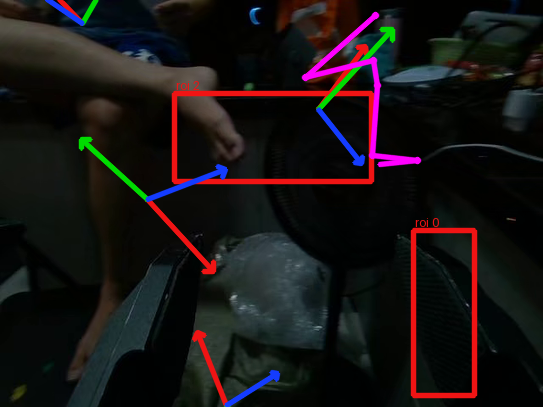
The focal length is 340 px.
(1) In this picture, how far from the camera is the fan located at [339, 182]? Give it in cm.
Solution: ~65.2cm
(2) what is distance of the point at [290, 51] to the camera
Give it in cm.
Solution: ~89.7cm
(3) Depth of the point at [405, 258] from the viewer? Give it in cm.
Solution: ~10.1cm
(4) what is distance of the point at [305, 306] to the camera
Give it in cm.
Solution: ~79.2cm
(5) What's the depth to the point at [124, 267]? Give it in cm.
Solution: ~76.1cm
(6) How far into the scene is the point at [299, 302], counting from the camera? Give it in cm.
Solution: ~79.6cm
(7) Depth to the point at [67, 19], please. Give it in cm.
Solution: ~79.4cm
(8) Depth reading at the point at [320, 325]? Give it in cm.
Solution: ~76.8cm
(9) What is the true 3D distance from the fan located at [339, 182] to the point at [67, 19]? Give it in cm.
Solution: ~71.8cm
